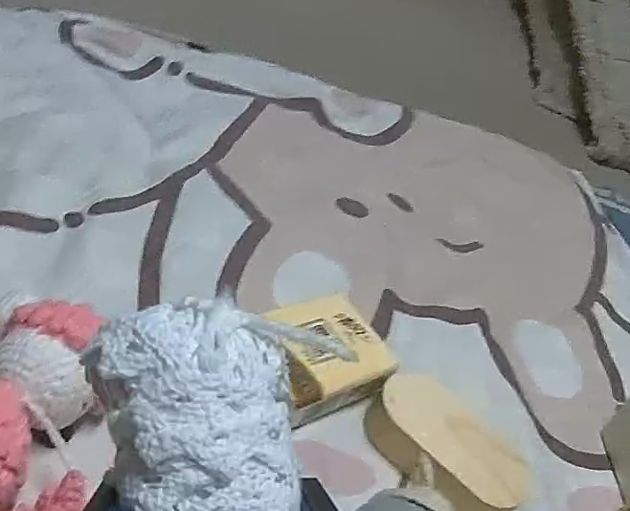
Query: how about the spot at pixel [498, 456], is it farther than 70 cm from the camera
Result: no
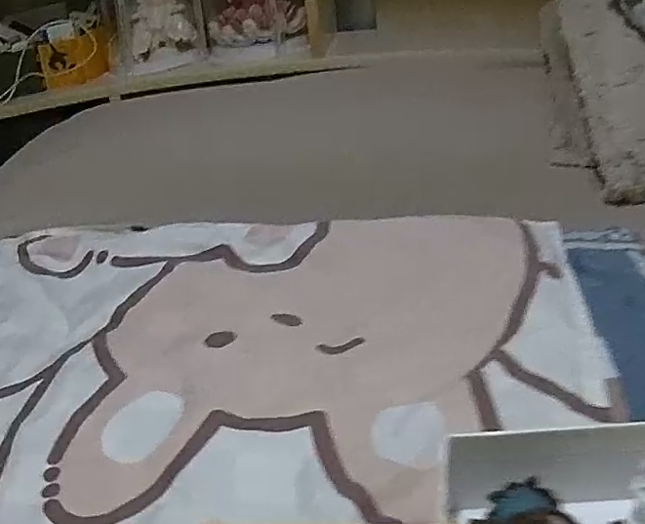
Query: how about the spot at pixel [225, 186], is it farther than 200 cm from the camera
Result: no
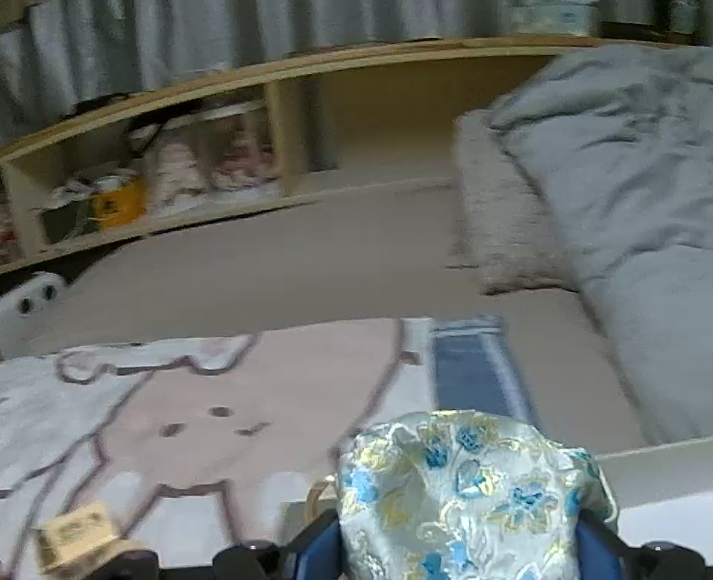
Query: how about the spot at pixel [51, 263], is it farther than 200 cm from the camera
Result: no
